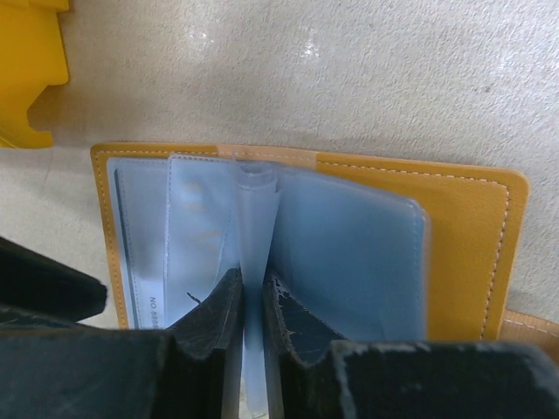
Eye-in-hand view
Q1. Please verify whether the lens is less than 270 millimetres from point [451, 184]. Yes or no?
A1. yes

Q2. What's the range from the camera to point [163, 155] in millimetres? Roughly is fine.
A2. roughly 149 millimetres

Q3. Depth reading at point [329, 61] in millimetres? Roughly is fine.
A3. roughly 125 millimetres

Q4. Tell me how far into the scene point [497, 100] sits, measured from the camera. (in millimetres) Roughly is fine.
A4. roughly 113 millimetres

